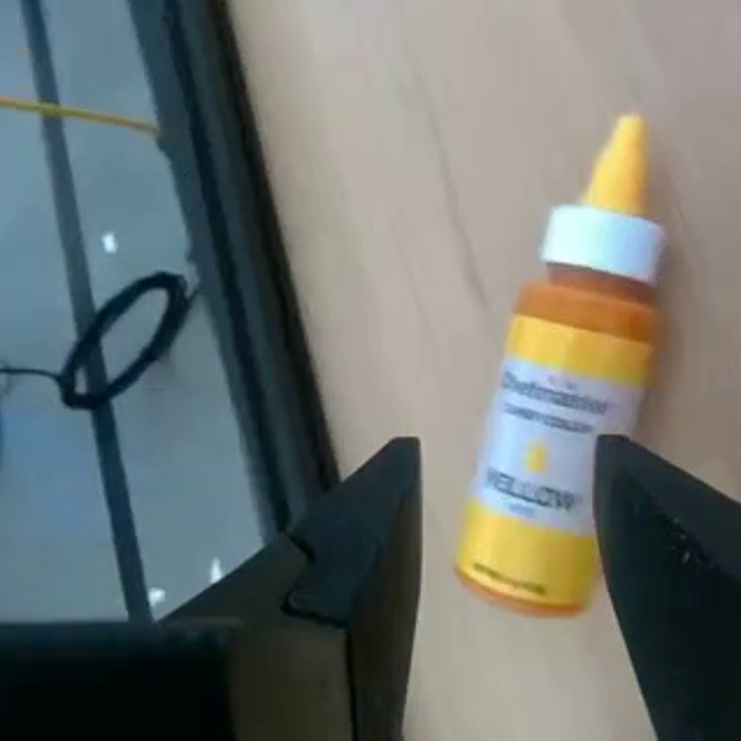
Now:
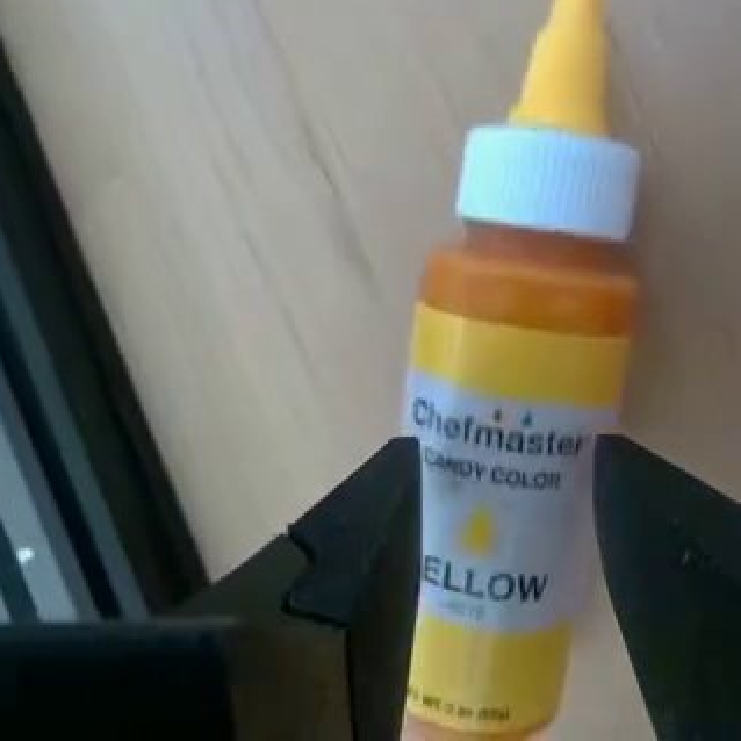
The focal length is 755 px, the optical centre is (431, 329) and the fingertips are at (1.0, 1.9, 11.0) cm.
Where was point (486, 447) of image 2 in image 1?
[543, 401]
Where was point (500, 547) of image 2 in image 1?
[548, 469]
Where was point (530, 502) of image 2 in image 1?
[571, 441]
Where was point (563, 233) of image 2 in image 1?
[609, 273]
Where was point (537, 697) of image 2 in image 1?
[568, 583]
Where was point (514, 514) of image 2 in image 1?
[559, 448]
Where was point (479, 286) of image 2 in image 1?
[550, 302]
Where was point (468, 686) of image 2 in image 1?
[519, 565]
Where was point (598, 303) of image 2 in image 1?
[631, 319]
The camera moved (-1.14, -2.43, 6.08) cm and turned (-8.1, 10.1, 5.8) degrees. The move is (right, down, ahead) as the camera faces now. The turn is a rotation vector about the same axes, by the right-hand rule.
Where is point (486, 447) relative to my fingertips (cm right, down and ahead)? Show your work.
Match in image 1: (543, 401)
Lens distortion: small
Without the rotation = (543, 401) rotated by (8.1, -10.1, -5.8) degrees = (410, 289)
Shift in y = 289 − 447 = -158 px
Pixels from centre = 289 − 329 = -40 px
Depth = (focal length × move down − pixels from centre × move ahead) / shift = (755 × (-2.43) − (-40) × 6.08) / (-158) = (-1834.65 − (-243.2)) / (-158) = -1591.45 / (-158) = 10.1 cm
Right of the camera = (x − centre x) × depth / focal length = (486 − 431) × 10.1 / 755 = 0.7 cm
Down from the camera = (y − centre y) × depth / focal length = (447 − 329) × 10.1 / 755 = 1.6 cm
From the fingertips = (right, down, depth) − fingertips = (0.7, 1.6, 10.1) − (1.0, 1.9, 11.0) = (-0.3, -0.3, -0.9) cm
Between the fingers? yes
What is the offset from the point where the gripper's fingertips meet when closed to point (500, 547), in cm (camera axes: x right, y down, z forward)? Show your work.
Match in image 1: (548, 469)
Lens distortion: small
Without the rotation = (548, 469) rotated by (8.1, -10.1, -5.8) degrees = (421, 354)
Shift in y = 354 − 547 = -193 px
Pixels from centre = 354 − 329 = 25 px
Depth = (focal length × move down − pixels from centre × move ahead) / shift = (755 × (-2.43) − 25 × 6.08) / (-193) = (-1834.65 − 152) / (-193) = -1986.65 / (-193) = 10.3 cm
Right of the camera = (x − centre x) × depth / focal length = (500 − 431) × 10.3 / 755 = 0.9 cm
Down from the camera = (y − centre y) × depth / focal length = (547 − 329) × 10.3 / 755 = 3.0 cm
From the fingertips = (right, down, depth) − fingertips = (0.9, 3.0, 10.3) − (1.0, 1.9, 11.0) = (-0.1, 1.1, -0.7) cm
Between the fingers? yes
